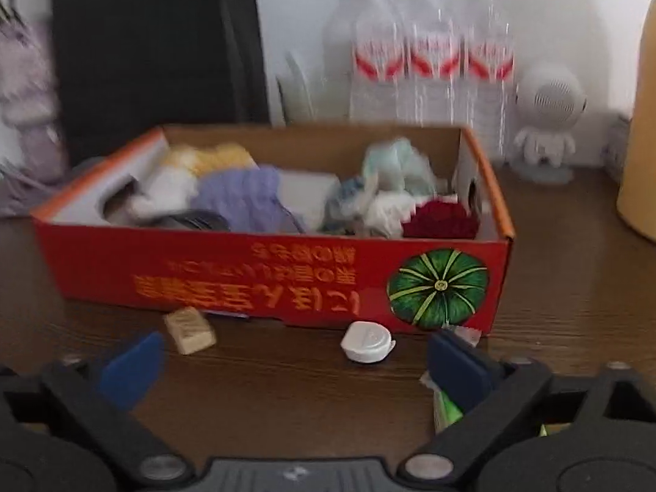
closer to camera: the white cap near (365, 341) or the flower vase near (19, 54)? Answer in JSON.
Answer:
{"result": "white cap"}
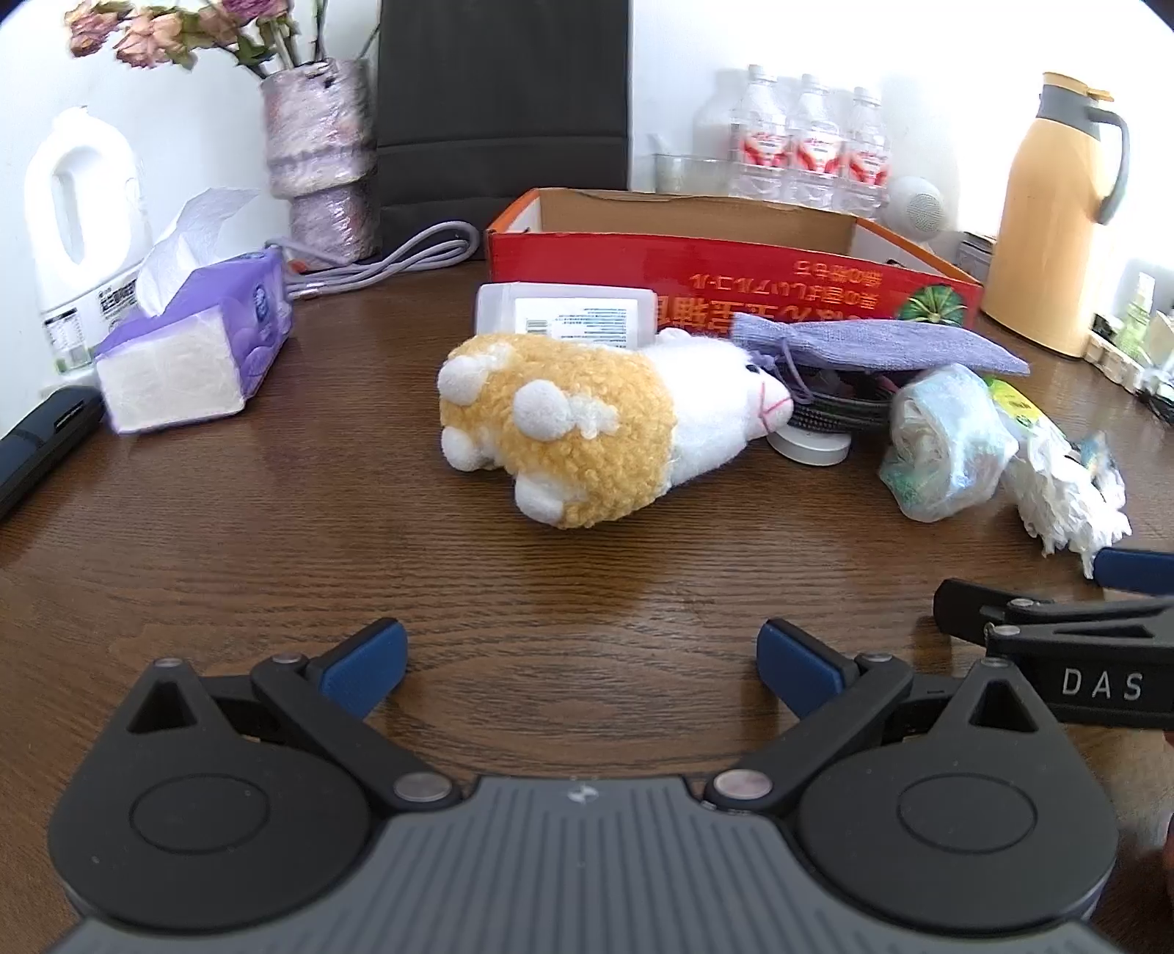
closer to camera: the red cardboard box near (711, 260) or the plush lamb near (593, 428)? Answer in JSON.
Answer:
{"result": "plush lamb"}
